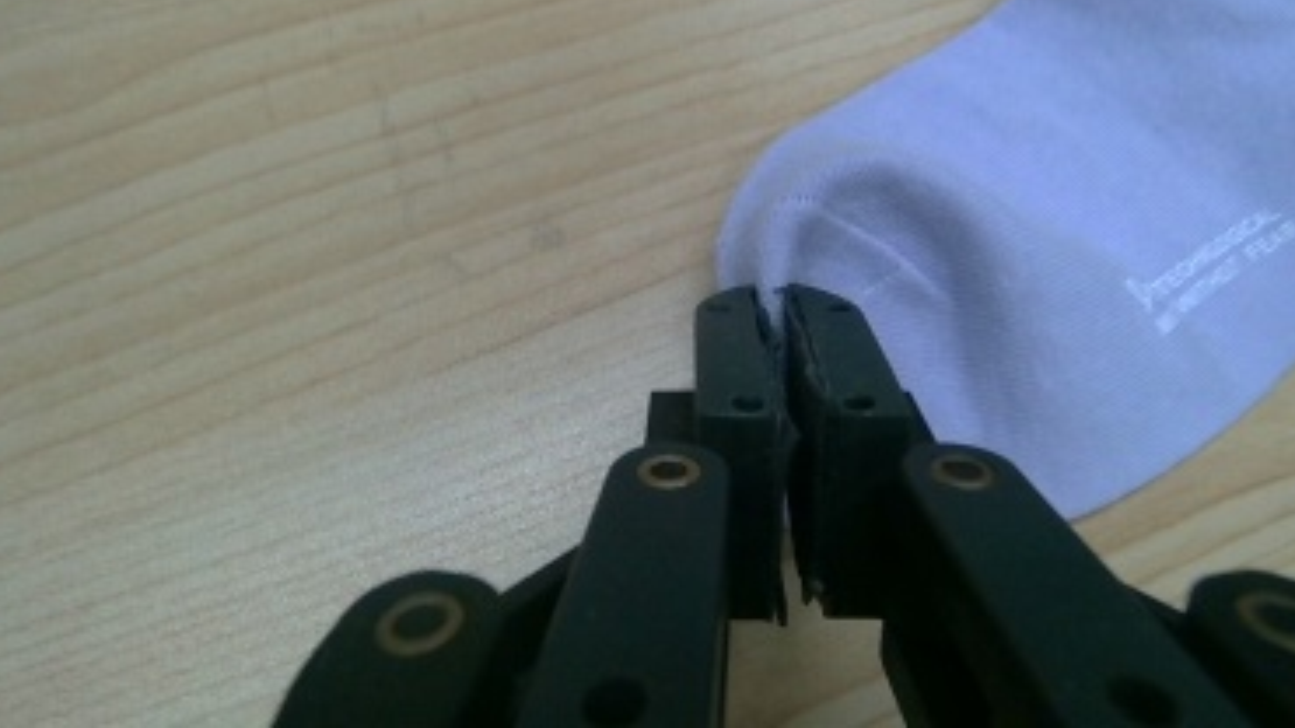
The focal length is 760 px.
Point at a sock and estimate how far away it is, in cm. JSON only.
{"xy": [1104, 204], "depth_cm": 11.9}
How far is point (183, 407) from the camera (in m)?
0.113
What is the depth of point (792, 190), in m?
0.105
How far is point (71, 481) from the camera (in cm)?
10.8
